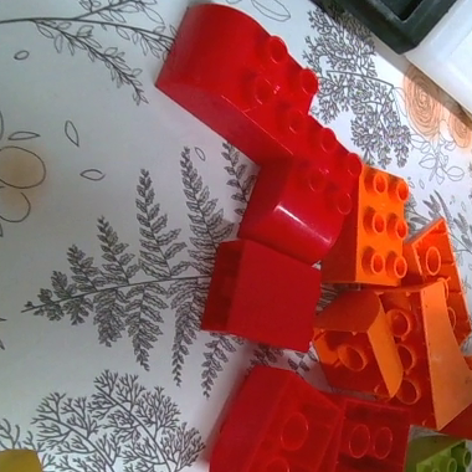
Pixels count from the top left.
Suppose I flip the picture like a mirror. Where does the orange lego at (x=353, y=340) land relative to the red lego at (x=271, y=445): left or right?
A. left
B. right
A. left
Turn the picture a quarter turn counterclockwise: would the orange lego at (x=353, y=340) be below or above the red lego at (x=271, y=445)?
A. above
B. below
A. above
